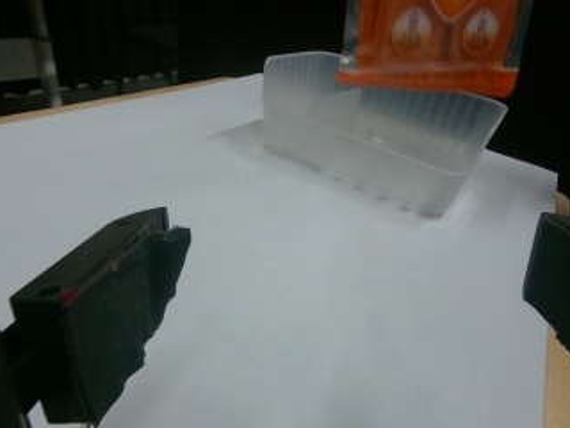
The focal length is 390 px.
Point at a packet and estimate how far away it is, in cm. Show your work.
Pixel: (430, 45)
Edge pixels: (348, 33), (520, 50)
Span in pixels = √((520 − 348)² + (50 − 33)²) = 173 px
True span ≈ 15.8 cm
Depth = focal length × true span / span in pixels = 390 × 15.8 / 173 = 35.6 cm
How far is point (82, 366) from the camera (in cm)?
6.2
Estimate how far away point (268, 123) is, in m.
0.41
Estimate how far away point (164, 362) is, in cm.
19.5
